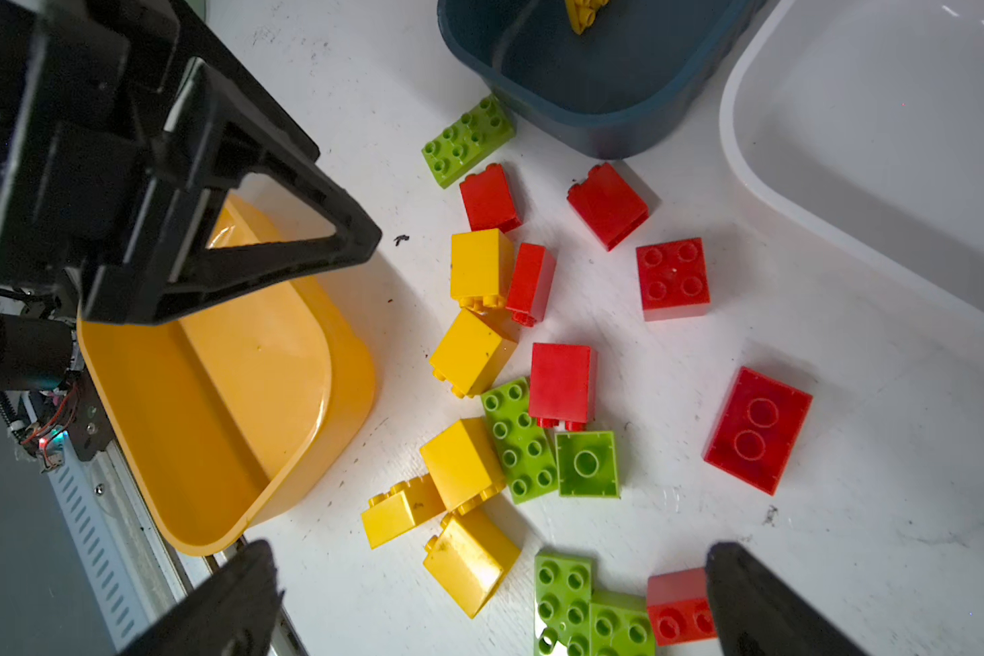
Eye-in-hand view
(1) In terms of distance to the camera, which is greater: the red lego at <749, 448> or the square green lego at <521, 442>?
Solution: square green lego
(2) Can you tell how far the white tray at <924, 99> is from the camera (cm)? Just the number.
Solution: 23
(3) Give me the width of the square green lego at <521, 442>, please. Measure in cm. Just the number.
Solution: 3
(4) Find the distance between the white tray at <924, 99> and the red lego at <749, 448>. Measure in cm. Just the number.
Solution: 19
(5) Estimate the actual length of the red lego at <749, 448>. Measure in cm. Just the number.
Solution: 5
